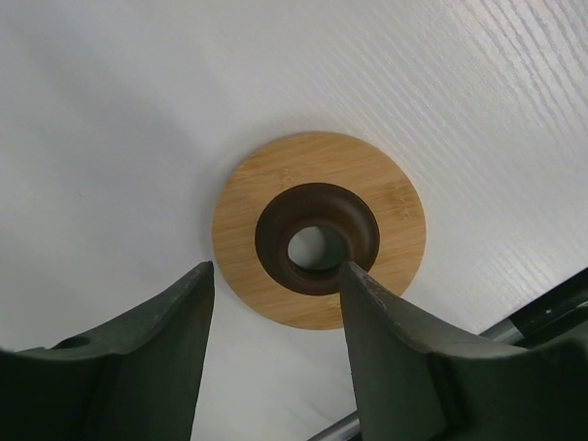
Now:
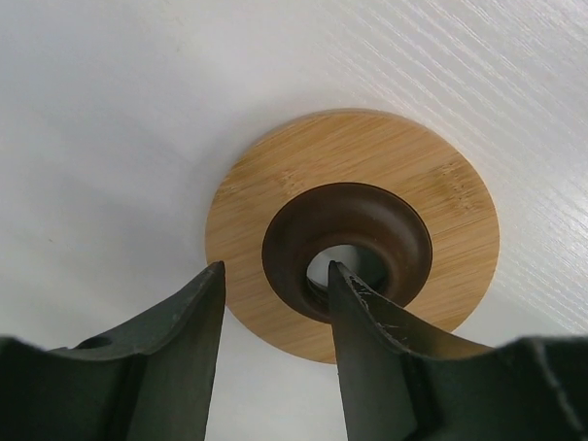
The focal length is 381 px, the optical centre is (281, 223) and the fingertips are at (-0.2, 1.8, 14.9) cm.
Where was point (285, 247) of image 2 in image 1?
[275, 224]
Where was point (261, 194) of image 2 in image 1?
[265, 182]
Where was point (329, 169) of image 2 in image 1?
[317, 172]
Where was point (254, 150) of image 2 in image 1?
[267, 148]
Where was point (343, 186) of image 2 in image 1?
[325, 185]
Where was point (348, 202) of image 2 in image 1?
[327, 197]
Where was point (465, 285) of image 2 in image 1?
[398, 273]
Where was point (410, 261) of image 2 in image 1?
[364, 248]
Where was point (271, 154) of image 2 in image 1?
[278, 154]
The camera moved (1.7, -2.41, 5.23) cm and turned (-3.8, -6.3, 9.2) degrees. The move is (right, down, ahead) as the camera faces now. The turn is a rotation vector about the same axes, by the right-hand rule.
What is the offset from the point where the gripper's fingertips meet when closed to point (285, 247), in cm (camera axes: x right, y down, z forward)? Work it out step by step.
Match in image 1: (275, 224)
Lens distortion: small
Corrected for the turn = (275, 224) rotated by (3.8, 6.3, -9.2) degrees = (315, 196)
Disparity in y = 196 − 247 = -51 px
Pixels from centre = 196 − 223 = -27 px
Depth = (focal length × move down − pixels from centre × move ahead) / disparity = (381 × (-2.41) − (-27) × 5.23) / (-51) = (-918.21 − (-141.21)) / (-51) = -777 / (-51) = 15.2 cm
Right of the camera = (x − centre x) × depth / focal length = (285 − 281) × 15.2 / 381 = 0.2 cm
Down from the camera = (y − centre y) × depth / focal length = (247 − 223) × 15.2 / 381 = 1.0 cm
From the fingertips = (right, down, depth) − fingertips = (0.2, 1.0, 15.2) − (-0.2, 1.8, 14.9) = (0.4, -0.8, 0.3) cm
Would the fingertips close on that exact spot? maybe
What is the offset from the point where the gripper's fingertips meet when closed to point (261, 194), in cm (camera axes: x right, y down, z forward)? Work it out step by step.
Match in image 1: (265, 182)
Lens distortion: small
Corrected for the turn = (265, 182) rotated by (3.8, 6.3, -9.2) degrees = (298, 156)
Disparity in y = 156 − 194 = -38 px
Pixels from centre = 156 − 223 = -67 px
Depth = (focal length × move down − pixels from centre × move ahead) / disparity = (381 × (-2.41) − (-67) × 5.23) / (-38) = (-918.21 − (-350.41)) / (-38) = -567.8 / (-38) = 14.9 cm
Right of the camera = (x − centre x) × depth / focal length = (261 − 281) × 14.9 / 381 = -0.8 cm
Down from the camera = (y − centre y) × depth / focal length = (194 − 223) × 14.9 / 381 = -1.1 cm
From the fingertips = (right, down, depth) − fingertips = (-0.8, -1.1, 14.9) − (-0.2, 1.8, 14.9) = (-0.6, -2.9, 0.0) cm
Would the fingertips close on that exact spot? no
